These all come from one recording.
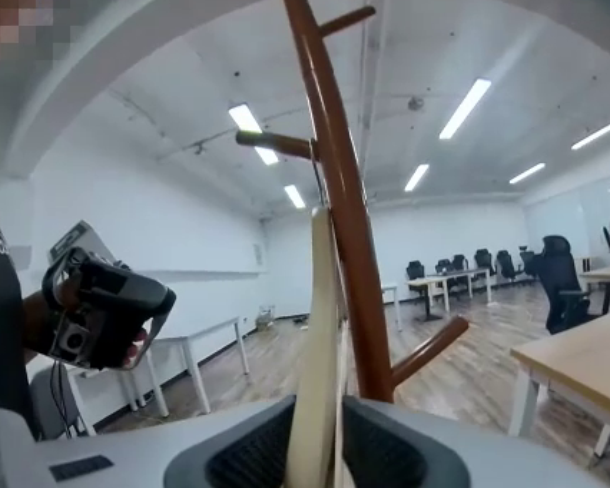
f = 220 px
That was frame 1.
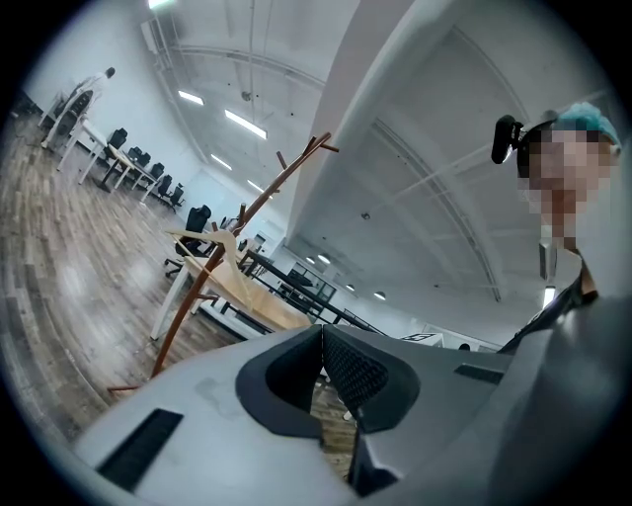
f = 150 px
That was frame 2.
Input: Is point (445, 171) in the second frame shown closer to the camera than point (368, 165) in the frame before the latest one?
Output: Yes.
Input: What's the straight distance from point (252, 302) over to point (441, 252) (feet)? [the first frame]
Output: About 16.4ft.
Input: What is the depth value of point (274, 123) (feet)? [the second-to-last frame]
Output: About 9.7ft.
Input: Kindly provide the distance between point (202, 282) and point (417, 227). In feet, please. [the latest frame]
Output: About 11.4ft.
